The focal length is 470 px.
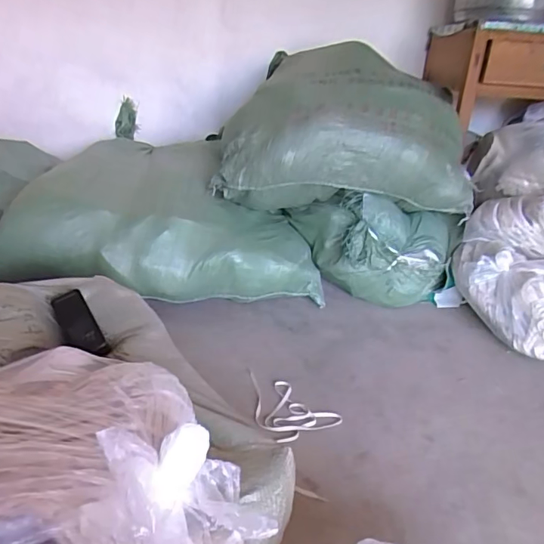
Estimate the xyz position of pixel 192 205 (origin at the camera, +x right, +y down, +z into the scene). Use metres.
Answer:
(-0.249, -0.207, 1.479)

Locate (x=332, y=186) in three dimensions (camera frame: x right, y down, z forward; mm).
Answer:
(177, -250, 1380)

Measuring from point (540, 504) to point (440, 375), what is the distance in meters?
0.362

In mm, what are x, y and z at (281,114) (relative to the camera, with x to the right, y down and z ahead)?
(27, -453, 1362)

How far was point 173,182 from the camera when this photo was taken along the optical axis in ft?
5.209

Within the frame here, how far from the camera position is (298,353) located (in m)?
1.206

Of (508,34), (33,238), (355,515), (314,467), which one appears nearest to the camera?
(355,515)

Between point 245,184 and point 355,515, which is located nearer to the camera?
point 355,515

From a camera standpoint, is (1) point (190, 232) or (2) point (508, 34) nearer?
(1) point (190, 232)

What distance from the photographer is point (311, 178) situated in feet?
4.433

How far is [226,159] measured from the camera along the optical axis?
1.443m

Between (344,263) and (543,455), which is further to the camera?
(344,263)

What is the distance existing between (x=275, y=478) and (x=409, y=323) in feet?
2.815

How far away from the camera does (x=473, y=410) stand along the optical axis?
1044 mm

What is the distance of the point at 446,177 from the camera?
54.52 inches

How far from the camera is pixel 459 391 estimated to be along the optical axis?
1.103 metres

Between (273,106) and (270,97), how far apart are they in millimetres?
37

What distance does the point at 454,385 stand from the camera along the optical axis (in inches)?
44.30

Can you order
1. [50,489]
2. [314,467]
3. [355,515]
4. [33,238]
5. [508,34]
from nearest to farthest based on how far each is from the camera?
[50,489]
[355,515]
[314,467]
[33,238]
[508,34]

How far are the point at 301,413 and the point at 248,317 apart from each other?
0.403 m

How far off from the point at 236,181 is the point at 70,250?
0.492 meters

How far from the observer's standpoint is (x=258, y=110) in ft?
4.752

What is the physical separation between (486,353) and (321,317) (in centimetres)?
45.2
